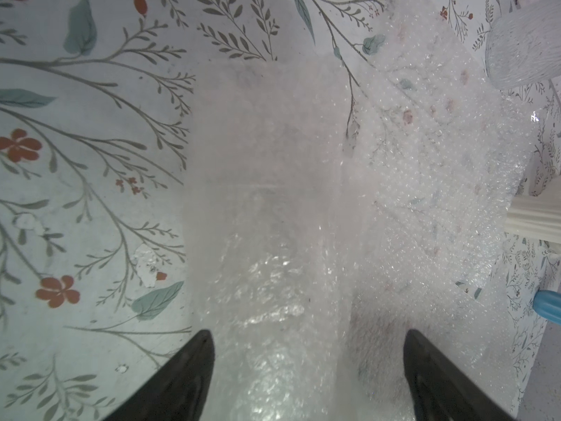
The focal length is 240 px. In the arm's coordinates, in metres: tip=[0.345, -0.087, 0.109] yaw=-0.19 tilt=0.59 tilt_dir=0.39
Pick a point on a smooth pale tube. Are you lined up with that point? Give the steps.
Smooth pale tube: pixel (553, 38)
Spot straight below the gripper: (248, 259)
Gap right in the picture ≈ 0.323 m
Gap up in the picture ≈ 0.193 m
Picture right, in the arm's axes = (cos(yaw), sin(yaw)) = (cos(-0.19), sin(-0.19)) = (0.982, -0.189)
Picture up, in the arm's axes = (-sin(yaw), cos(yaw)) = (0.189, 0.982)
Move = gap right * picture right + gap up * picture up = 0.323 * (0.982, -0.189) + 0.193 * (0.189, 0.982) = (0.354, 0.128) m
New position = tip + move = (0.345, -0.087) + (0.354, 0.128) = (0.699, 0.041) m
Distance to move = sqrt(0.354^2 + 0.128^2) = 0.376 m
Lined up (within 0.02 m)? 0.376 >= 0.02, so no
